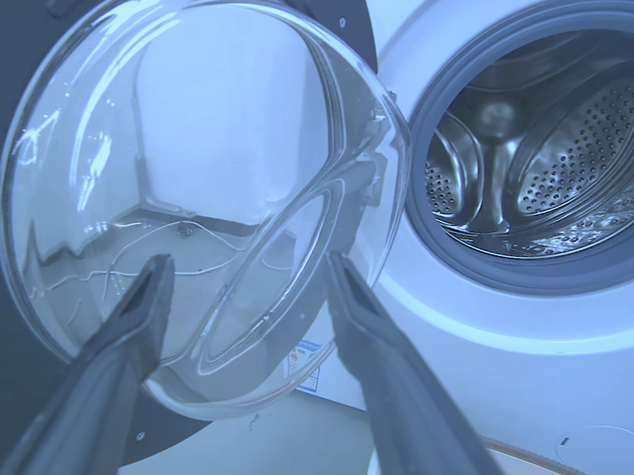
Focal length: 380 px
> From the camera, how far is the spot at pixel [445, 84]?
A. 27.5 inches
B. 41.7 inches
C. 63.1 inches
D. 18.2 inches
D
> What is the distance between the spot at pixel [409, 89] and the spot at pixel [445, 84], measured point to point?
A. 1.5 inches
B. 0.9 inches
A
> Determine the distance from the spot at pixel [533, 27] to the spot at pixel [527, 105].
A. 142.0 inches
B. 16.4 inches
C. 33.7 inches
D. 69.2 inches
B
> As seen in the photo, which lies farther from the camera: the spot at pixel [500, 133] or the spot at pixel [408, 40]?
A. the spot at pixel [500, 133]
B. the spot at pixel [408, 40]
A
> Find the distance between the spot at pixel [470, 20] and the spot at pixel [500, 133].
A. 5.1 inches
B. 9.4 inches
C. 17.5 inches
C
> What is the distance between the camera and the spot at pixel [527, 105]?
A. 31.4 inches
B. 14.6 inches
A
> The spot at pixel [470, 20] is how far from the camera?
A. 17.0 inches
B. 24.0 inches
A
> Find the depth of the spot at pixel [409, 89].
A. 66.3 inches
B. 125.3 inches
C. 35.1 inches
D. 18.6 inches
D
